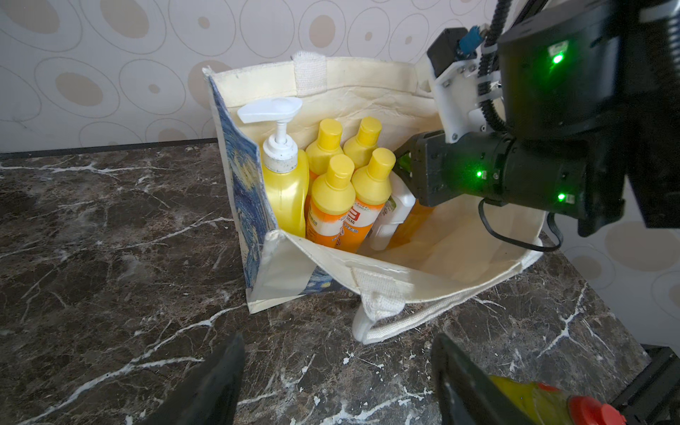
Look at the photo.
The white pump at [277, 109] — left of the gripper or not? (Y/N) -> Y.
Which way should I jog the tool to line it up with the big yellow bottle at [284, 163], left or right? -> Left.
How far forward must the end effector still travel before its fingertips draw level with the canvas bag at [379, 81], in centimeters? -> 25.9 centimeters.
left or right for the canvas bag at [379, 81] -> Right.
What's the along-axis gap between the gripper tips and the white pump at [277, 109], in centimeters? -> 15.4 centimeters.
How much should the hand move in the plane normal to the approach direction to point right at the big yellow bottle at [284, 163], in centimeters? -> 5.2 centimeters to the left, 2.2 centimeters up.
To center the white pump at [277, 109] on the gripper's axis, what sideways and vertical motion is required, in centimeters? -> 5.0 centimeters to the left, 6.9 centimeters up.
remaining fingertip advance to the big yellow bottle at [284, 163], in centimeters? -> 16.9 centimeters.
